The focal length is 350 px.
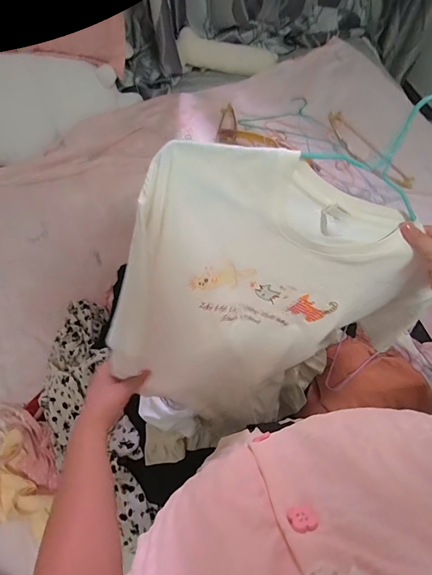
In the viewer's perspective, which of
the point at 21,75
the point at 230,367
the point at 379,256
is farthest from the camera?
the point at 21,75

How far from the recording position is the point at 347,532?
7.50 inches

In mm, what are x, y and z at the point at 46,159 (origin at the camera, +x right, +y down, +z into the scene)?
(-533, -402, 1106)

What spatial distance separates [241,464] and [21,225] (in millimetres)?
1042

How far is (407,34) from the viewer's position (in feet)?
4.678

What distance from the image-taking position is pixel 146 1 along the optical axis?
3.427 ft

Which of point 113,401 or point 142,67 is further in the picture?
point 142,67

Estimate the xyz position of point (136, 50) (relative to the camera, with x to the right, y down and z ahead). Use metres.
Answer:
(-0.279, -0.833, 1.237)

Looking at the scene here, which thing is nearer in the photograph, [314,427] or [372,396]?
[314,427]

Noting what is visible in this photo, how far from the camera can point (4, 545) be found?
731mm

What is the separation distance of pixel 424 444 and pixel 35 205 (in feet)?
3.714

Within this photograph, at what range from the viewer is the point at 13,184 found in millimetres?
1079

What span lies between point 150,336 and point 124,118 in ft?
3.145

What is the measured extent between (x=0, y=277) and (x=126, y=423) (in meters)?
0.578

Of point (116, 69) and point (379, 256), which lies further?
point (116, 69)

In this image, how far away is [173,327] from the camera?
500 millimetres

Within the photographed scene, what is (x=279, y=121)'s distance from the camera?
120.2 cm

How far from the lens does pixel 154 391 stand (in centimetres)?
53.2

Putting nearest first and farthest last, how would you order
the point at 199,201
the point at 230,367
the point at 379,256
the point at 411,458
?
the point at 411,458, the point at 199,201, the point at 379,256, the point at 230,367

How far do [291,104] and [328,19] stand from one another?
1.342 feet

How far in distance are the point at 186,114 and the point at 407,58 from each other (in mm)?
1058

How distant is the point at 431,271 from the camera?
0.444 metres

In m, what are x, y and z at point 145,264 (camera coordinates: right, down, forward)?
(-0.085, -0.028, 0.423)
